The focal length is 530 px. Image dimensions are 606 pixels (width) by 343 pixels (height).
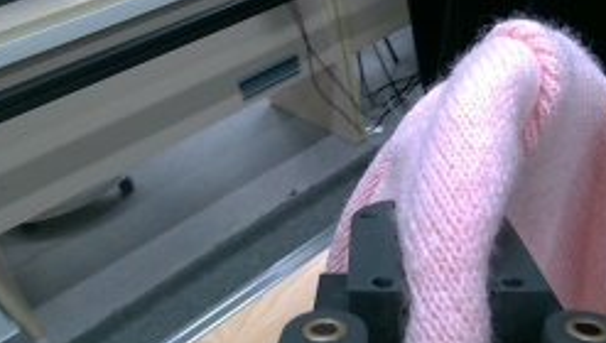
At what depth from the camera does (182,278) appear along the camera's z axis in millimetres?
1538

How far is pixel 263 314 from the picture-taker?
573 mm

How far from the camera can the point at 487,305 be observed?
78mm

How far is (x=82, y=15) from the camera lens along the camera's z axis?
125.3 cm

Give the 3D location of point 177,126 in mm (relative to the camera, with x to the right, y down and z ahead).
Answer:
(-333, -120, 1518)

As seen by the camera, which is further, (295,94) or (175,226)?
(295,94)

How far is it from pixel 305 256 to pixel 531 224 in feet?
4.56

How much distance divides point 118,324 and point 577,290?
4.829ft

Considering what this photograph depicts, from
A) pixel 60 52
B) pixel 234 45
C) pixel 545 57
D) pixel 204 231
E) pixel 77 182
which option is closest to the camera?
pixel 545 57

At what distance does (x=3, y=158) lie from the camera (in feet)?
4.27

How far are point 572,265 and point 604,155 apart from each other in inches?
1.30

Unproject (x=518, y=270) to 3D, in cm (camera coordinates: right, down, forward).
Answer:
(3.5, 1.6, 8.1)

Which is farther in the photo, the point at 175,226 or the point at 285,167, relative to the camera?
the point at 285,167

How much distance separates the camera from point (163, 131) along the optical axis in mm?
1499

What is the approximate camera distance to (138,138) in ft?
4.80

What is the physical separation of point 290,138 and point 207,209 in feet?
1.48

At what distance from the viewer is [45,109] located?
4.322 ft

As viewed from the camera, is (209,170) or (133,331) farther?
(209,170)

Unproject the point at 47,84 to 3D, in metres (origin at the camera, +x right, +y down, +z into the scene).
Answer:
(-0.423, -0.143, 0.967)

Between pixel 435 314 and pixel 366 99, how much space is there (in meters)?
1.96

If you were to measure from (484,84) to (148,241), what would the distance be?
1.71 metres

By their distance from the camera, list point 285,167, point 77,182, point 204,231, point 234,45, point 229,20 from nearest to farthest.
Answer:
point 229,20
point 77,182
point 234,45
point 204,231
point 285,167

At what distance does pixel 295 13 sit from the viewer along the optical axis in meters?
1.61
